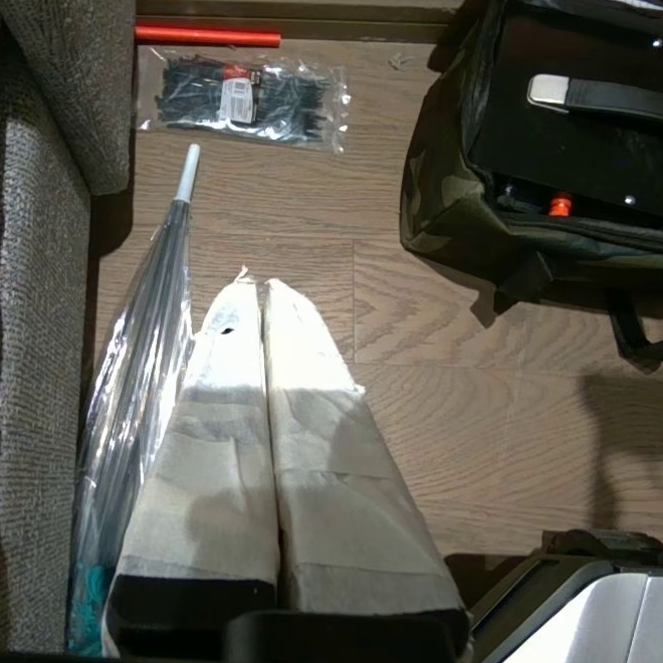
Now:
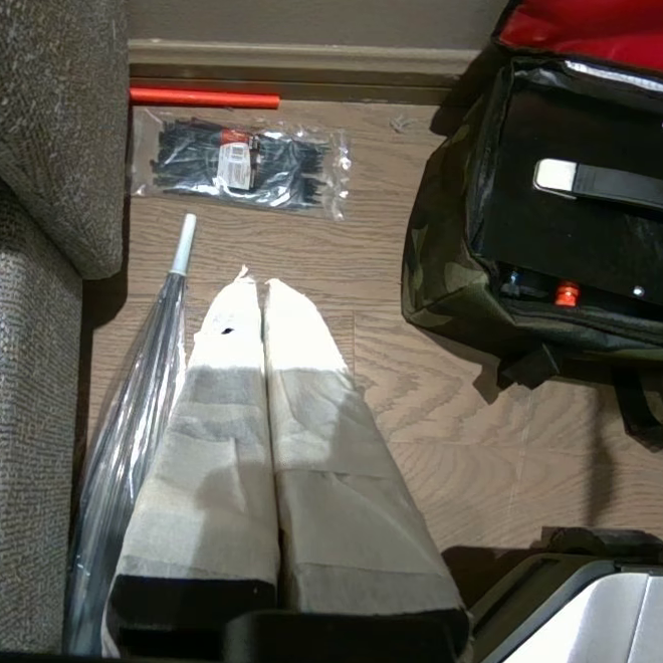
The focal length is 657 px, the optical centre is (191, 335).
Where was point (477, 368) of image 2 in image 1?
[474, 293]
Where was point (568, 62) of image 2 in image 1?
out of view
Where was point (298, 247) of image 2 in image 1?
[299, 179]
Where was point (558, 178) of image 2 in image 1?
[551, 92]
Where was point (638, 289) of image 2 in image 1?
[629, 198]
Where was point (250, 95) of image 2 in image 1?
[252, 33]
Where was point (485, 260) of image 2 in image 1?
[481, 170]
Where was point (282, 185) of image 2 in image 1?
[283, 119]
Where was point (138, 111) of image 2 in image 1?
[142, 49]
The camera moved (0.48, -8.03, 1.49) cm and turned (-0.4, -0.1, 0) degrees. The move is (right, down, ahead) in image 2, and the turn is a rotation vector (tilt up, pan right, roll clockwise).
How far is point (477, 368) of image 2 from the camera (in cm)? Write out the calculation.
Same point in image 1: (474, 293)
Lens distortion: small
With the camera's turn undone = (474, 293) rotated by (0.4, 0.1, 0) degrees = (475, 288)
Shift in y = 288 - 368 = -80 px
Pixels from centre = 288 - 335 = -47 px
Depth = (focal length * move down - pixels from centre * move ahead) / shift = (657 * (-8.03) - (-47) * 1.49) / (-80) = (-5275.71 - (-70.03)) / (-80) = -5205.68 / (-80) = 65.1 cm
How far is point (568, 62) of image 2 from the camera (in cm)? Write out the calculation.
Same point in image 1: out of view, so can't triangulate
Depth: about 54.0 cm
